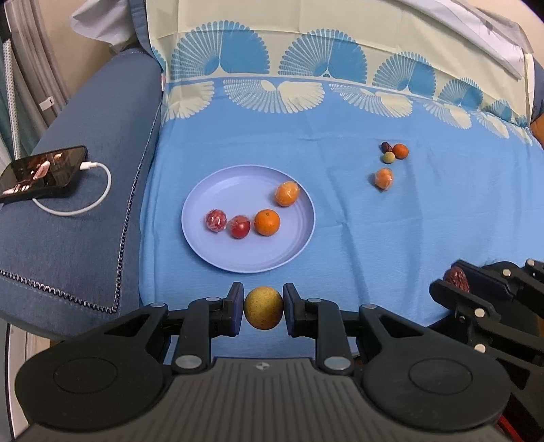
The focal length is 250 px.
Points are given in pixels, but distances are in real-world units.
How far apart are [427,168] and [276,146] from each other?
1.159 ft

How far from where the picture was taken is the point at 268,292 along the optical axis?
130mm

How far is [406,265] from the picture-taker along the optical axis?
0.35 m

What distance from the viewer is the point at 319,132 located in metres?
0.53

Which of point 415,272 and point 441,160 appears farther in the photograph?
point 441,160

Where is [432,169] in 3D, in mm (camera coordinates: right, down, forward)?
(390, -133, 483)

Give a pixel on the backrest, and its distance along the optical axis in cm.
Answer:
[306, 41], 55.0 cm

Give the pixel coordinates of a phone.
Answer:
(43,173)

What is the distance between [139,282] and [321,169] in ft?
1.22

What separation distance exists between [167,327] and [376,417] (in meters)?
0.08

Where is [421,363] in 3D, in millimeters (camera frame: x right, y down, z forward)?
(43, 37, 52)

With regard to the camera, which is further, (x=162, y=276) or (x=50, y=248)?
(x=162, y=276)

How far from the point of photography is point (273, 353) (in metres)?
0.29

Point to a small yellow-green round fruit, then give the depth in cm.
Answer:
[262, 308], 12.4 cm

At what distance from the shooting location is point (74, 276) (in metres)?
0.21

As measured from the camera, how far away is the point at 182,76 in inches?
22.00

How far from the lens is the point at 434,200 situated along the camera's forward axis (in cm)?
43.3

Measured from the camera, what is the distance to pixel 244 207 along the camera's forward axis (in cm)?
40.3

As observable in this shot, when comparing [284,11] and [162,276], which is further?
[284,11]

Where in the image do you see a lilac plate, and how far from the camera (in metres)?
(218, 252), 0.359 metres

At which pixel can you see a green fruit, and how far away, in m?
[388,157], 0.476 m

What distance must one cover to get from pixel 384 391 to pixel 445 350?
0.03m
